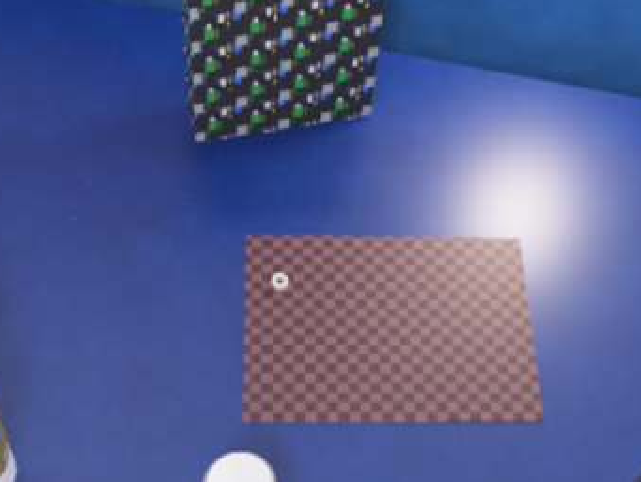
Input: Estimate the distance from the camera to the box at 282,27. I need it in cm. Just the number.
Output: 141
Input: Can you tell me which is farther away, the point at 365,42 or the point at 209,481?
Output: point at 365,42
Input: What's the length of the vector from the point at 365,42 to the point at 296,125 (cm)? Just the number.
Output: 15
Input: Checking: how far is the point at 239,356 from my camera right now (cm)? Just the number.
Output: 138
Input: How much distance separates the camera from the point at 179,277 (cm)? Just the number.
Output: 143
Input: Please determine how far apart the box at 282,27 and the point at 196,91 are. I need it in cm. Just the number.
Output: 13
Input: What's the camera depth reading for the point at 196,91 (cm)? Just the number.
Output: 146
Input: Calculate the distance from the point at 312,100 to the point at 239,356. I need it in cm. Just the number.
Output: 33
